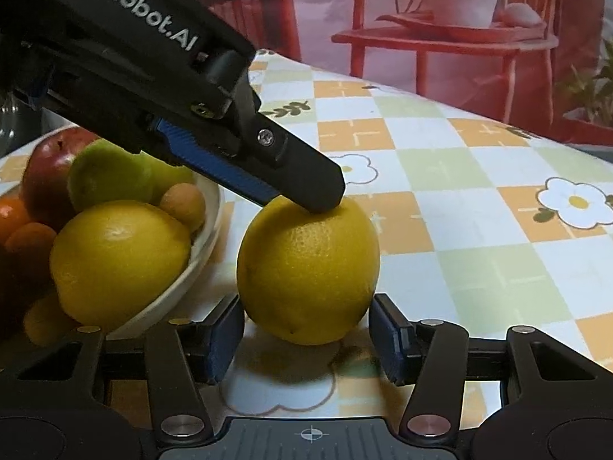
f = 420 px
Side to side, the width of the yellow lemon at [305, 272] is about 4.6cm.
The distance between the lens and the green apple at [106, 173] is 18.3cm.
